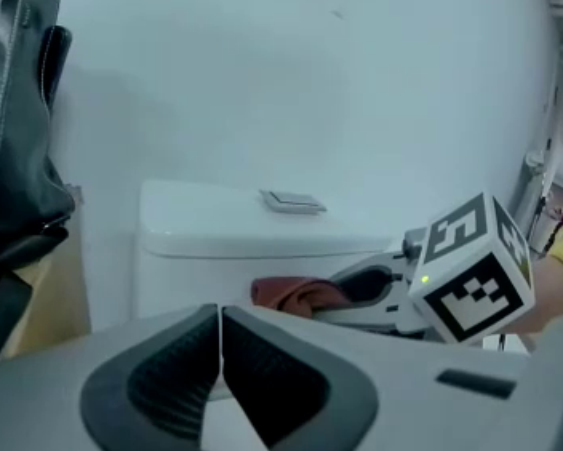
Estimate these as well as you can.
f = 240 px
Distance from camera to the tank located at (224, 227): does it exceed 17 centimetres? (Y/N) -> Y
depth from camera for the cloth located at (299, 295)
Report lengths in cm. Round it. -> 25 centimetres
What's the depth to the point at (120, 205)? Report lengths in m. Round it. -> 0.34 metres
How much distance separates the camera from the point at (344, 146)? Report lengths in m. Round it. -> 0.51 metres
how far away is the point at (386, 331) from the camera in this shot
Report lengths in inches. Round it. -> 8 inches
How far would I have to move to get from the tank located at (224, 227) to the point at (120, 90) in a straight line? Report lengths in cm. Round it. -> 26 centimetres
